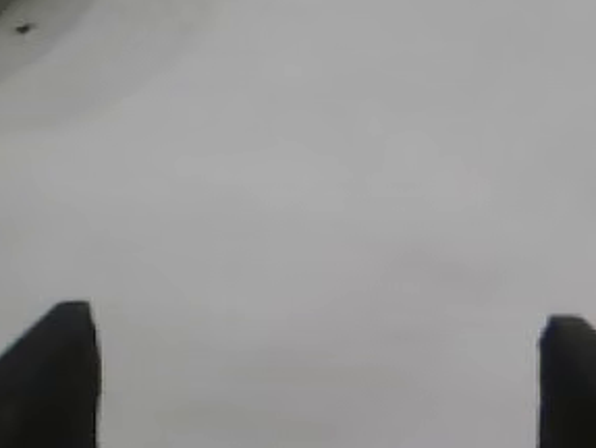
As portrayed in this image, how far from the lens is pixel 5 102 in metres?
0.41

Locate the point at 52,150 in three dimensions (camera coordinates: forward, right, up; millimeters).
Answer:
(392, -90, 27)

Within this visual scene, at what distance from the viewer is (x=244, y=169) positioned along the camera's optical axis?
0.39 metres

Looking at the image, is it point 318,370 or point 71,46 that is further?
point 71,46

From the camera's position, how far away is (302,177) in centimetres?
38.4

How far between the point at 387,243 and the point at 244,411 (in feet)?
0.25

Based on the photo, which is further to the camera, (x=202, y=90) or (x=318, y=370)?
(x=202, y=90)

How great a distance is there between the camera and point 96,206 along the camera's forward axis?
1.245 feet

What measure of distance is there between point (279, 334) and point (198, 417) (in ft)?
0.12

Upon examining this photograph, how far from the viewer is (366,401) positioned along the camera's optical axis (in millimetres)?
343

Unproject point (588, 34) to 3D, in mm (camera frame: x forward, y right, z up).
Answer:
(420, 117, 76)

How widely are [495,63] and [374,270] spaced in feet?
0.34

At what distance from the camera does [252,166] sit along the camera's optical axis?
1.267 ft

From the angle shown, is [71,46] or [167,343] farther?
[71,46]

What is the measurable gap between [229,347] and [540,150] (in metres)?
0.14

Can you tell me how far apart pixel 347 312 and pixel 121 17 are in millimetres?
160

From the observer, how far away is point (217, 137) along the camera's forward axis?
15.50 inches

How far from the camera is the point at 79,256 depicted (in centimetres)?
37.0

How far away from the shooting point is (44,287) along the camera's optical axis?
36.4cm

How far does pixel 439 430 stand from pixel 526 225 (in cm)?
8.1

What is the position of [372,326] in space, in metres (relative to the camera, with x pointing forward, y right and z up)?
(0.355, 0.025, -0.033)
